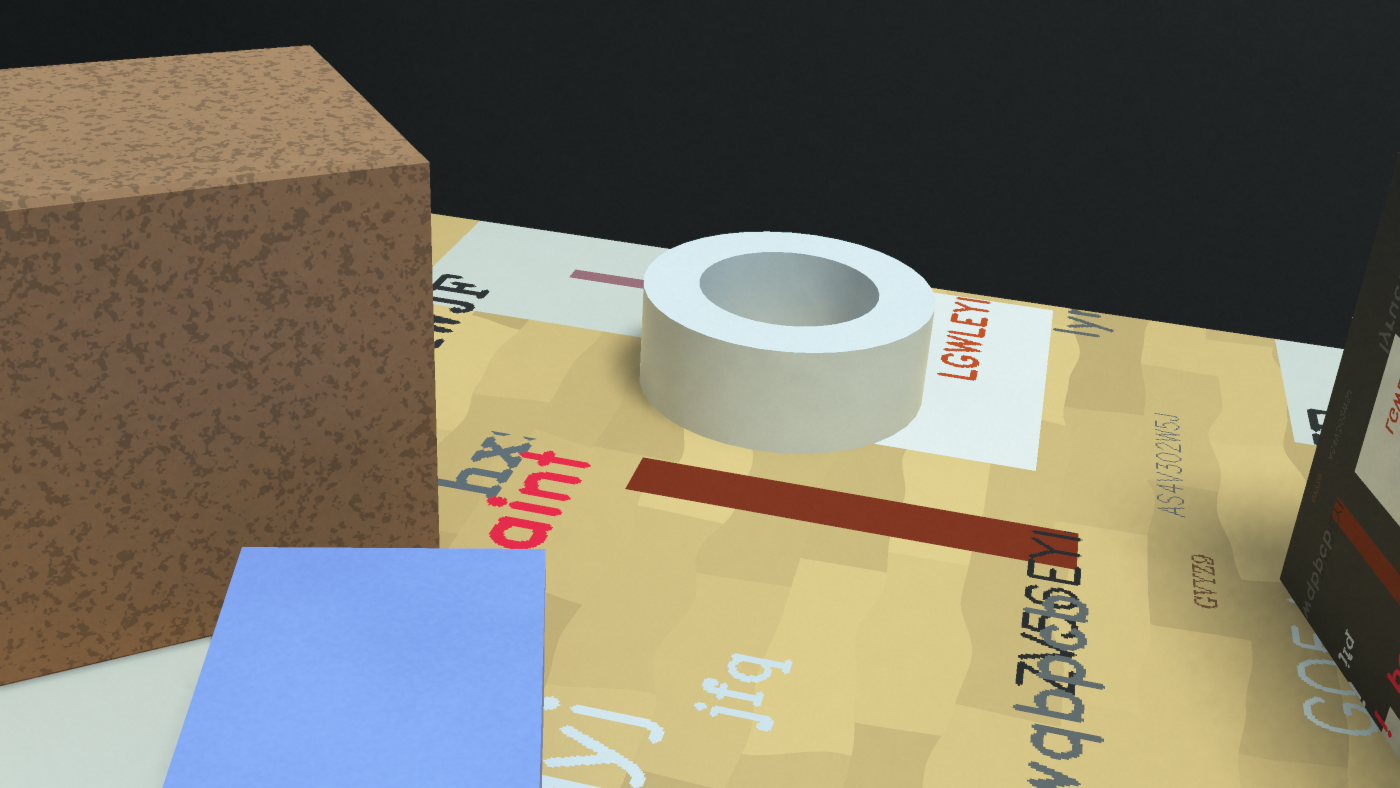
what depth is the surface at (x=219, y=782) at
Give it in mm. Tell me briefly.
153 millimeters or so.
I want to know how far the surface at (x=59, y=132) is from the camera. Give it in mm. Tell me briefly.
194 millimeters.
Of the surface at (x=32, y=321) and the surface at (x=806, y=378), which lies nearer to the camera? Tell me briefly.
The surface at (x=32, y=321) is closer to the camera.
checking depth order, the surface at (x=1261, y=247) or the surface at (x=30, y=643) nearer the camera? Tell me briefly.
The surface at (x=30, y=643), it seems.
